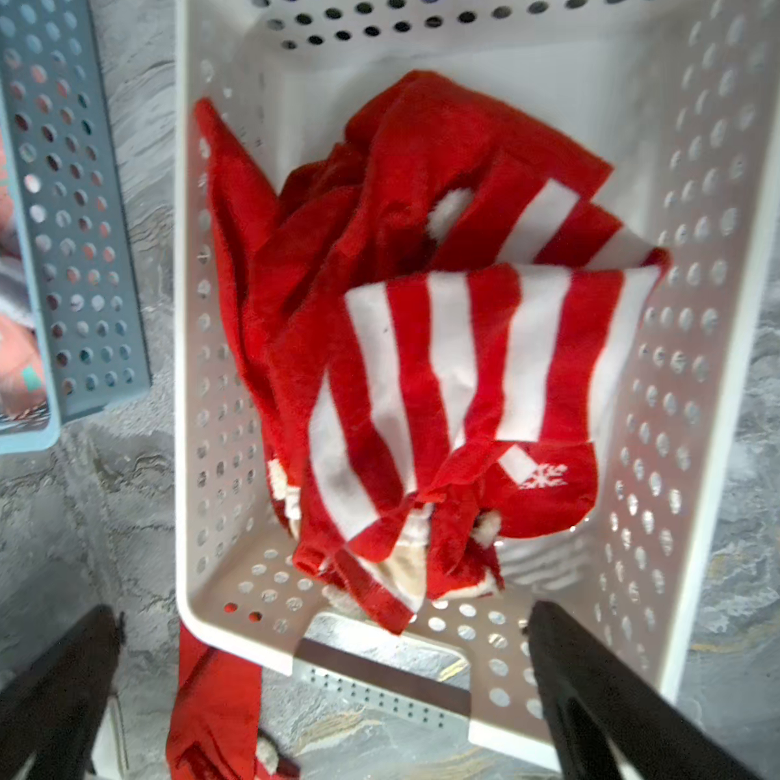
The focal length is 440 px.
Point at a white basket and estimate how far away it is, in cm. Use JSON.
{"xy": [670, 82], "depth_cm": 18.9}
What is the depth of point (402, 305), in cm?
15.0
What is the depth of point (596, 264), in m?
0.155
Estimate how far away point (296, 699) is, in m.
0.310
